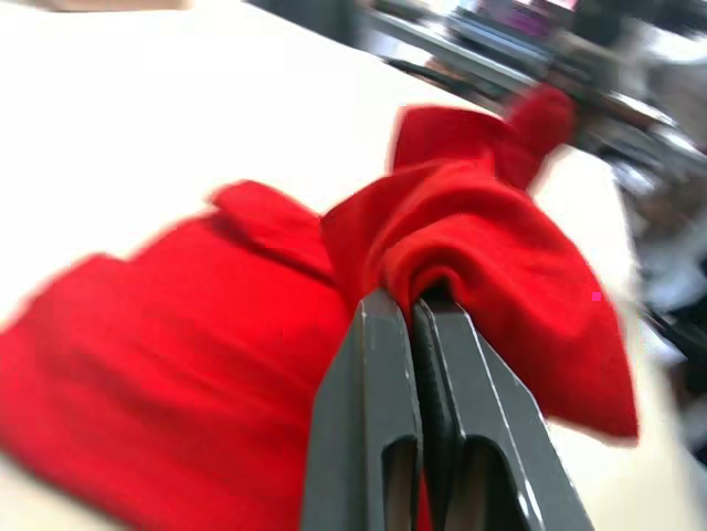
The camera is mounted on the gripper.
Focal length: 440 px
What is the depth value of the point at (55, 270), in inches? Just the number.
9.3

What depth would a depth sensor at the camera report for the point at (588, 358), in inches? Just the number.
3.5

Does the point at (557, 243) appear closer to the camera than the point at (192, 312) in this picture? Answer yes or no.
Yes.

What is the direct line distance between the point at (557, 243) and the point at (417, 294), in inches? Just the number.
1.8

